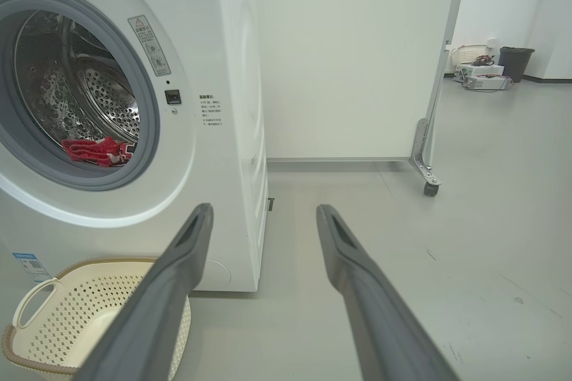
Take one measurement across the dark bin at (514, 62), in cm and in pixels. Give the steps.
Actual size ~ 22.6 cm
Endpoints: (499, 55), (525, 67)
Size in the image = sqrt((525 - 499)**2 + (67 - 55)**2) = 29 px
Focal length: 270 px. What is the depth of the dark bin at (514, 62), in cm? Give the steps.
Distance = focal length * actual size / size in the image = 270 * 22.6 / 29 = 210.4 cm
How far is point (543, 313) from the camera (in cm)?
51.8
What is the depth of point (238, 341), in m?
0.531
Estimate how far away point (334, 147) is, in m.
0.999
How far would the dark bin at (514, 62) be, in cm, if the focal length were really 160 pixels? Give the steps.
Distance = focal length * actual size / size in the image = 160 * 22.6 / 29 = 124.7 cm
